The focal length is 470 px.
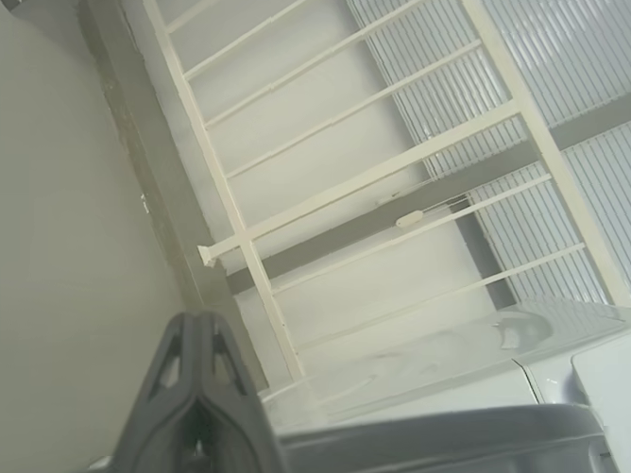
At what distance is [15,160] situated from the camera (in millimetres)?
895

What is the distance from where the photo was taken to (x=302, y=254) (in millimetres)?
1416

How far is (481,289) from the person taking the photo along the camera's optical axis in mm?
1340

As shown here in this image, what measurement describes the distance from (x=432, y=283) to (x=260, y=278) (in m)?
0.480

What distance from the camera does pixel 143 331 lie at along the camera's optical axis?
1093 millimetres

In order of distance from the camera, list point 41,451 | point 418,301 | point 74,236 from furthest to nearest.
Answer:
1. point 418,301
2. point 74,236
3. point 41,451

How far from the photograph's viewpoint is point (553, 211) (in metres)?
1.294

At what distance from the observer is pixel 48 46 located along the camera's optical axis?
3.997 feet

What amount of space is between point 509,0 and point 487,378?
119.4cm

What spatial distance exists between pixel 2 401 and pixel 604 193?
1.407 m

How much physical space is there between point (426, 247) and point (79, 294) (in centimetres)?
92.7

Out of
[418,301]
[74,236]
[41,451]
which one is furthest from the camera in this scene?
[418,301]

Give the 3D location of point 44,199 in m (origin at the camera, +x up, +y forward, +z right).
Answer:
(0.083, 0.937, -0.604)

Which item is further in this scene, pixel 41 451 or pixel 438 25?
pixel 438 25

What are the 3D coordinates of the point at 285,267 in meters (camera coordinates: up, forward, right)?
(-0.099, 1.423, -0.093)

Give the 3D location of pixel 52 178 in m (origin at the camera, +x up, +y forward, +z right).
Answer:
(0.138, 0.994, -0.621)

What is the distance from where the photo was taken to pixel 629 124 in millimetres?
1297

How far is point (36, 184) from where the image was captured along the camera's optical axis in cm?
93.2

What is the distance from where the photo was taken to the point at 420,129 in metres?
1.340

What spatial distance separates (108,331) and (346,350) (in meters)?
0.699

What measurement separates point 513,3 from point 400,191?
0.565 metres

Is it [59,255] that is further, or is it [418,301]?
[418,301]
